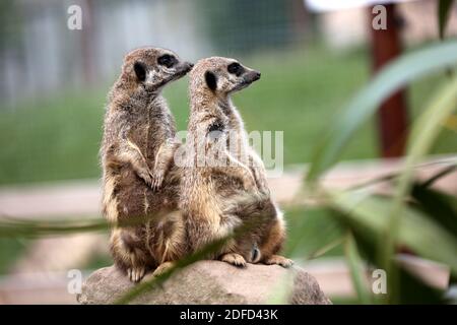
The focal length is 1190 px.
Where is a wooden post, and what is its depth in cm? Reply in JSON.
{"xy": [397, 101], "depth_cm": 334.5}
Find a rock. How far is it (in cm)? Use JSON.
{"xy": [211, 285], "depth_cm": 152.7}
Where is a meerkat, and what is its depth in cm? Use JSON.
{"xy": [143, 164], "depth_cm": 146.7}
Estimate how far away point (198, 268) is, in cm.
153.9
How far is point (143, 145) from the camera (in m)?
1.482
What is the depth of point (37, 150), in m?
3.812
